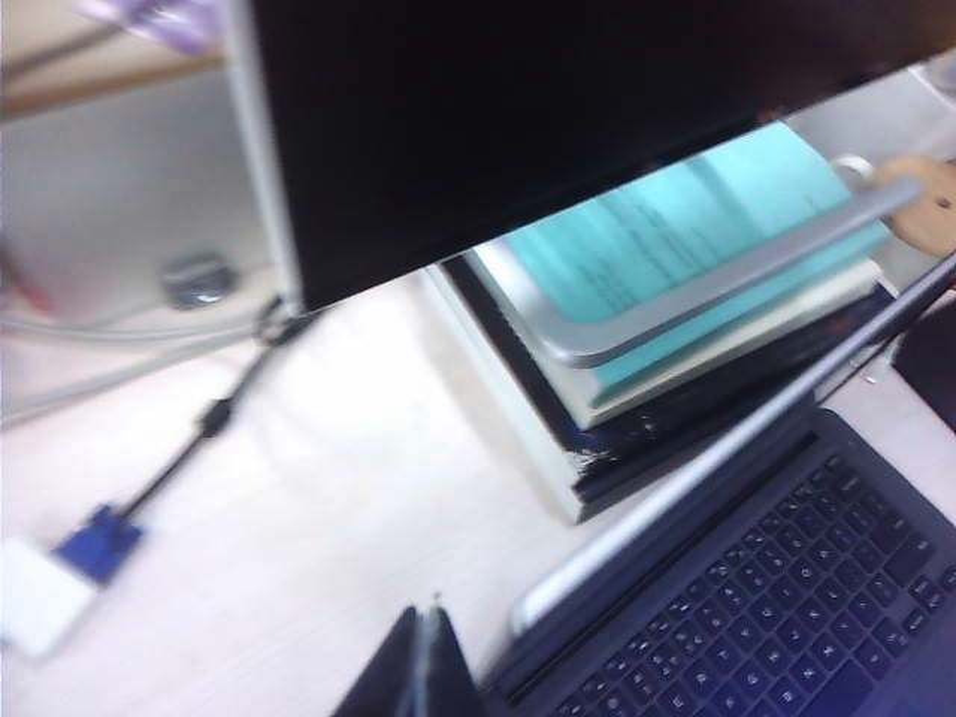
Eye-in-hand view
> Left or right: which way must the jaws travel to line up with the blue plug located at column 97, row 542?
left
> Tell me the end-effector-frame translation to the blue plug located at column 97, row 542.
20.3 centimetres to the left / 18.3 centimetres down / 20.5 centimetres forward
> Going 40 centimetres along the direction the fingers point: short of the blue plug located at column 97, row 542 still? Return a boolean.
false
